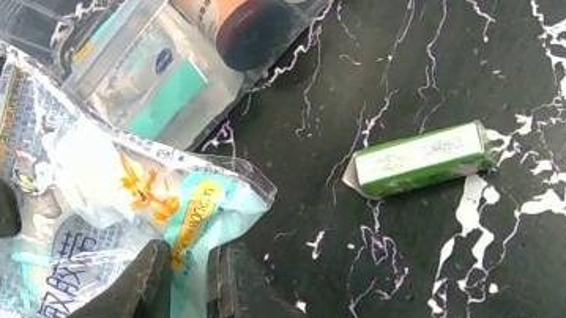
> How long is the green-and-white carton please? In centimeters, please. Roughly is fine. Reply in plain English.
Roughly 7cm at its longest.
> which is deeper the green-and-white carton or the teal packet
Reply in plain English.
The green-and-white carton is the farther one.
